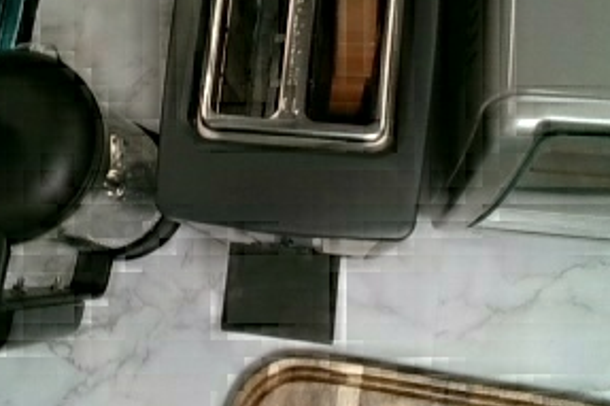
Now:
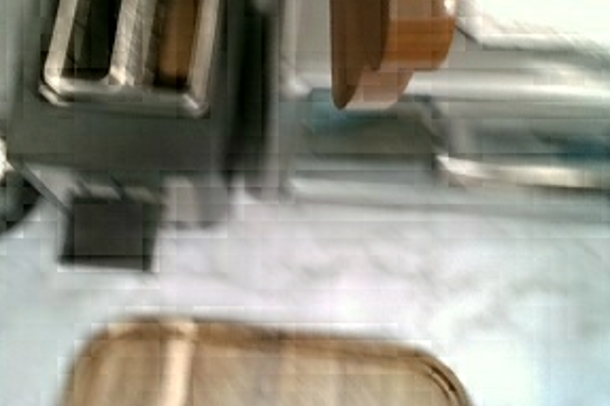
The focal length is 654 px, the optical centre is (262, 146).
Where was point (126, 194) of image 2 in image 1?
[292, 241]
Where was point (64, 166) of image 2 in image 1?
[229, 223]
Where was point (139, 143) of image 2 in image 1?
[316, 195]
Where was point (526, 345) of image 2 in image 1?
out of view
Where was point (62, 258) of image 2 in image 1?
[224, 317]
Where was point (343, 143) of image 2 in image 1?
[559, 177]
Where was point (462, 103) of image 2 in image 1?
out of view
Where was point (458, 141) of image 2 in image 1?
out of view
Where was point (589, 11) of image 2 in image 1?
out of view
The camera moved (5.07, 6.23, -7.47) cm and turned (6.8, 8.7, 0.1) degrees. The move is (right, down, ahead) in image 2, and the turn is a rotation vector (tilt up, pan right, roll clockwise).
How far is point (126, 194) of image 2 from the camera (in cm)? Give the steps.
In image 1: (292, 241)
Lens distortion: small
Corrected for the turn = (292, 241) rotated by (-6.8, -8.7, -0.1) degrees = (192, 323)
Shift in y = 323 - 194 = 129 px
Pixels from centre = 323 - 146 = 177 px
Depth = (focal length * move down - pixels from centre * move ahead) / shift = (654 * 6.23 - 177 * (-7.47)) / 129 = (4074.42 - (-1322.19)) / 129 = 5396.61 / 129 = 41.8 cm
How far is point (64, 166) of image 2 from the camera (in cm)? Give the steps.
In image 1: (229, 223)
Lens distortion: small
Corrected for the turn = (229, 223) rotated by (-6.8, -8.7, -0.1) degrees = (126, 306)
Shift in y = 306 - 166 = 140 px
Pixels from centre = 306 - 146 = 160 px
Depth = (focal length * move down - pixels from centre * move ahead) / shift = (654 * 6.23 - 160 * (-7.47)) / 140 = (4074.42 - (-1195.2)) / 140 = 5269.62 / 140 = 37.6 cm
